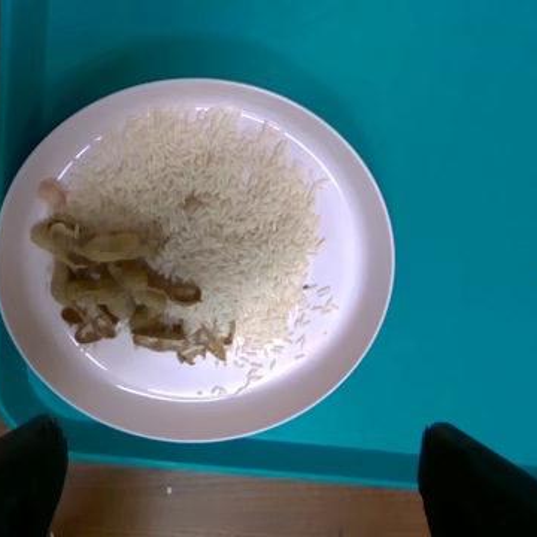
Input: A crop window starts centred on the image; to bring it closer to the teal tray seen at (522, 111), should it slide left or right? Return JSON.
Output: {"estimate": "right"}
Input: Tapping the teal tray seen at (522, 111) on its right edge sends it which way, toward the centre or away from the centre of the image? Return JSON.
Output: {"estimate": "toward the centre"}
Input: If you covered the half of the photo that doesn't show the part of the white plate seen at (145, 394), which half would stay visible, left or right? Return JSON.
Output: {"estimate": "left"}
